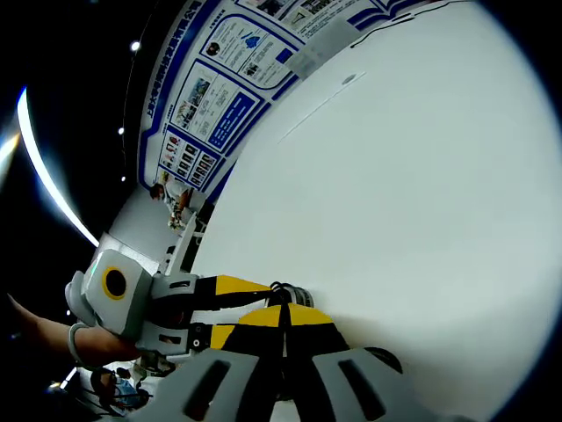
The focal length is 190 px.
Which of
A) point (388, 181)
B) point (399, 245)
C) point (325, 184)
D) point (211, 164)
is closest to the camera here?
point (399, 245)

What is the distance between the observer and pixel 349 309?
0.351 feet

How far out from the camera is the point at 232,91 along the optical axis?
1799 mm

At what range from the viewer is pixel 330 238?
0.508ft

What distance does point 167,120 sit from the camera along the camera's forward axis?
2146 mm

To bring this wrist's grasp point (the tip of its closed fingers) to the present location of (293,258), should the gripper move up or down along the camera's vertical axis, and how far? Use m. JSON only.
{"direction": "up", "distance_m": 0.022}

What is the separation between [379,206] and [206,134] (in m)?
2.789

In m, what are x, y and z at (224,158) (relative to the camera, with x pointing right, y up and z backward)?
(-0.936, 0.914, -2.705)

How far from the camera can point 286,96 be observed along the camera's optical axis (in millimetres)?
1821

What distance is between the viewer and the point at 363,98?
0.224 m

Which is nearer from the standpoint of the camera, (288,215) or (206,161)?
(288,215)

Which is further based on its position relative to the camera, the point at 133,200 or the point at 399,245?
the point at 133,200

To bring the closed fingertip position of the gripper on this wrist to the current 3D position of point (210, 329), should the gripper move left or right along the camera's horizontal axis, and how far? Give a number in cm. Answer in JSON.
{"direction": "left", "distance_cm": 5.8}

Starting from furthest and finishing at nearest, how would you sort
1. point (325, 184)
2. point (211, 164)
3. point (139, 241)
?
point (139, 241), point (211, 164), point (325, 184)

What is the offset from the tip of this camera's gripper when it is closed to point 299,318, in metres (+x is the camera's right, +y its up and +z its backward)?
(0.004, 0.008, 0.038)

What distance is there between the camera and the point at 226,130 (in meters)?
2.285

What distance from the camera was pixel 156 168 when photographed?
3019 millimetres

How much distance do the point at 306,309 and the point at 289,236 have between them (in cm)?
11.4

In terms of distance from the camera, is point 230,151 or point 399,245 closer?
point 399,245

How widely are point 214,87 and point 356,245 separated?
2.440 metres

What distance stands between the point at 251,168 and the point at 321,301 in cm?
48.0

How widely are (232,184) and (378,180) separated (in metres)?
0.622

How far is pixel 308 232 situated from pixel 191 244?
2.094 metres

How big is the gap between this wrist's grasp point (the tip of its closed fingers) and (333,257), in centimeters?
4.9

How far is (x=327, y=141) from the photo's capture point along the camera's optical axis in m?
0.244

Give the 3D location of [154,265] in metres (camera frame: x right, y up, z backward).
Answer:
(-2.872, -1.059, -3.320)

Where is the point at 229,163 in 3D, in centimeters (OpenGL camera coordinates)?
(-86.7, 84.5, -278.3)
